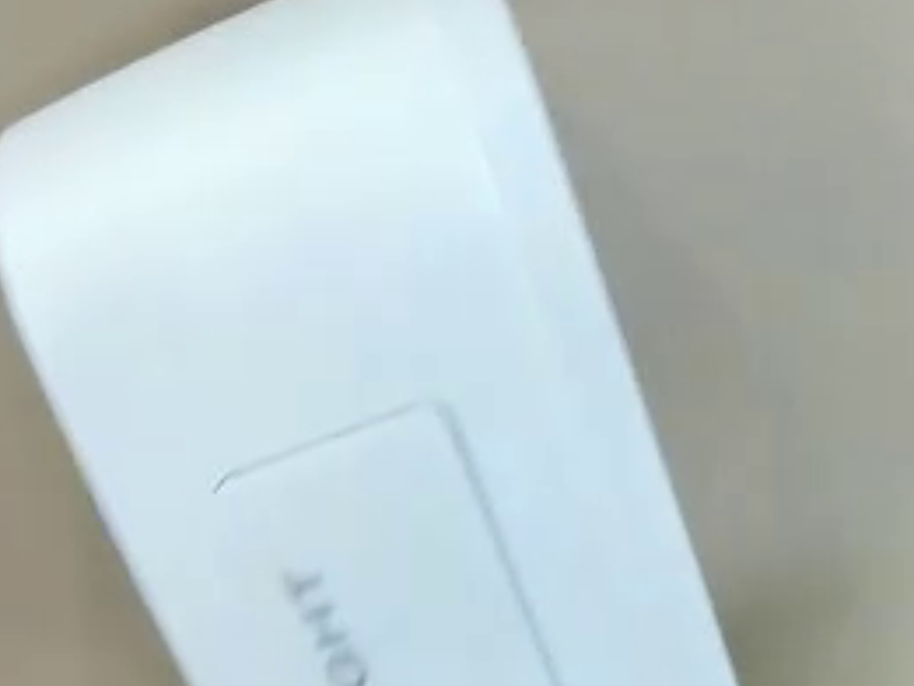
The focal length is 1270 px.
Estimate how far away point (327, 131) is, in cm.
9.6
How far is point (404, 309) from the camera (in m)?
0.101
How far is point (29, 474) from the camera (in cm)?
17.1
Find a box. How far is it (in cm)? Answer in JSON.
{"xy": [351, 428], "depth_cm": 10.4}
